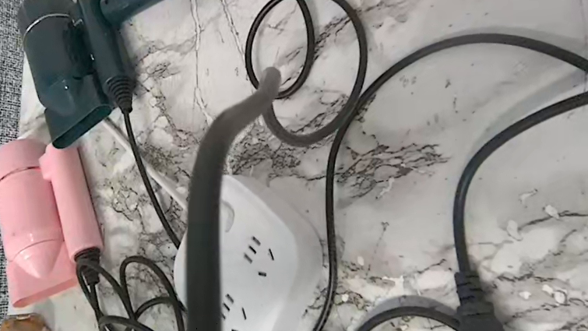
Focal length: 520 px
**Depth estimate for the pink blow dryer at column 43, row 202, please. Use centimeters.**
53.3cm

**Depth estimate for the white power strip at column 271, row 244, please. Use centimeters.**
33.3cm

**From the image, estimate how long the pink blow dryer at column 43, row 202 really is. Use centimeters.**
15.7cm

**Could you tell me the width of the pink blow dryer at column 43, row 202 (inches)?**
3.9in

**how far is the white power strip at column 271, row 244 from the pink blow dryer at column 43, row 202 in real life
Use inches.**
11.5in

